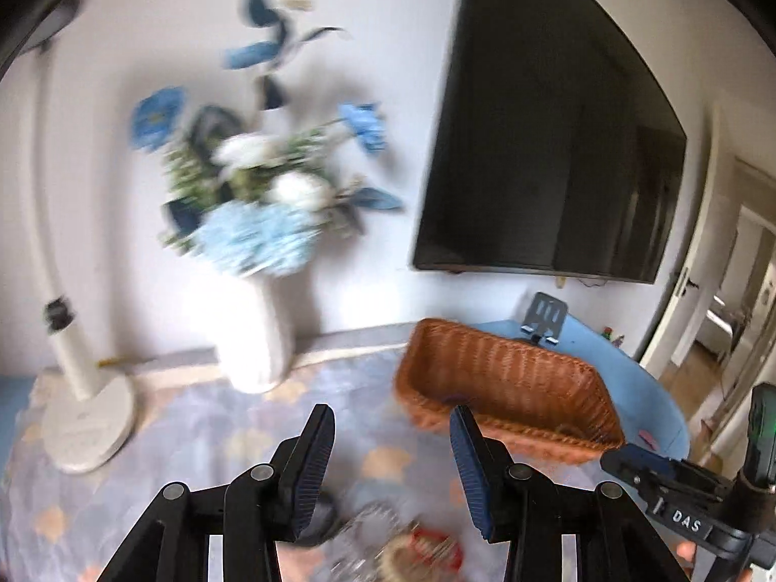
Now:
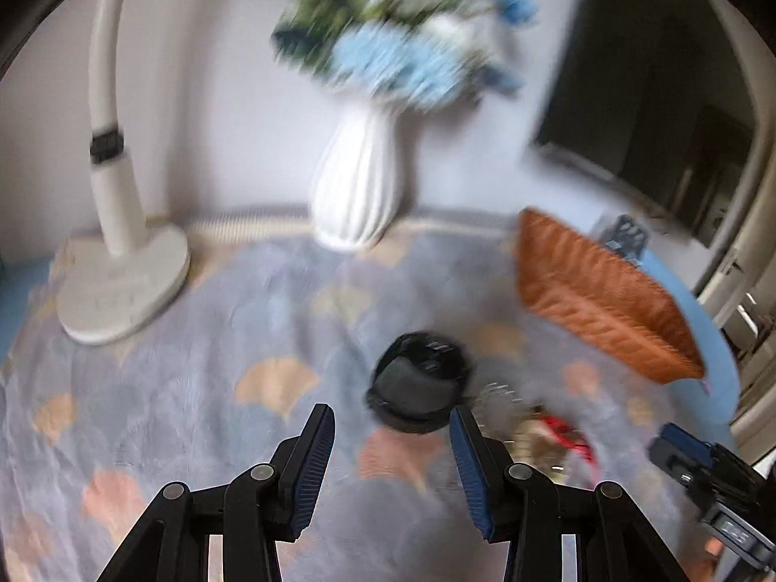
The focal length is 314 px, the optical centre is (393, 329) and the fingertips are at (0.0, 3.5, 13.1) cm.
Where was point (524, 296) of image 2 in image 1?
[415, 414]
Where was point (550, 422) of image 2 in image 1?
[425, 536]
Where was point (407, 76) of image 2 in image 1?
[260, 253]
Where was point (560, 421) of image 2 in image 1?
[437, 534]
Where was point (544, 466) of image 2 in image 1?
[412, 574]
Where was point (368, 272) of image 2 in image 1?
[271, 412]
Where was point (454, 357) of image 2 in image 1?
[325, 491]
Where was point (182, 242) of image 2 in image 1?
[128, 391]
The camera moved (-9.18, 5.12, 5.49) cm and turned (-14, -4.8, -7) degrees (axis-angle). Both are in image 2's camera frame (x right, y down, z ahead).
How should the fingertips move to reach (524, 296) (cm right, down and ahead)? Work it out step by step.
In image 1: (415, 414)
Lens distortion: too large to triangulate
Depth ≈ 30.2 cm
Right of the camera ≈ 13.5 cm
Down from the camera ≈ -3.4 cm
From the fingertips = (right, down, depth) - fingertips = (13.5, -3.4, 30.2) - (0.0, 3.5, 13.1) = (13.5, -6.9, 17.1) cm
Between the fingers? no
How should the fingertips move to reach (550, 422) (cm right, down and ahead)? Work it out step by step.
In image 1: (425, 536)
Lens distortion: too large to triangulate
Depth ≈ 21.4 cm
Right of the camera ≈ 12.1 cm
Down from the camera ≈ 7.1 cm
From the fingertips = (right, down, depth) - fingertips = (12.1, 7.1, 21.4) - (0.0, 3.5, 13.1) = (12.1, 3.6, 8.3) cm
Between the fingers? no
